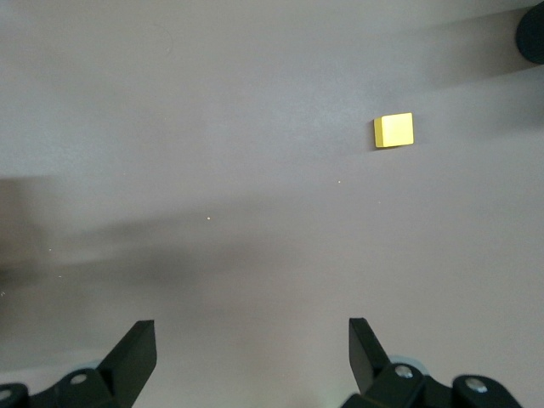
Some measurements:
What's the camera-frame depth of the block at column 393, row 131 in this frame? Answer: Close to 53.0 cm.
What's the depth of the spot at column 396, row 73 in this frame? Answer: Close to 56.1 cm.
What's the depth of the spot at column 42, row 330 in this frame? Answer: Close to 65.1 cm.
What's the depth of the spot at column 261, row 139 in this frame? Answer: Close to 58.3 cm.
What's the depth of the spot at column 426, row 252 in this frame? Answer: Close to 60.9 cm.
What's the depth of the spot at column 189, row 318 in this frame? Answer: Close to 64.0 cm.
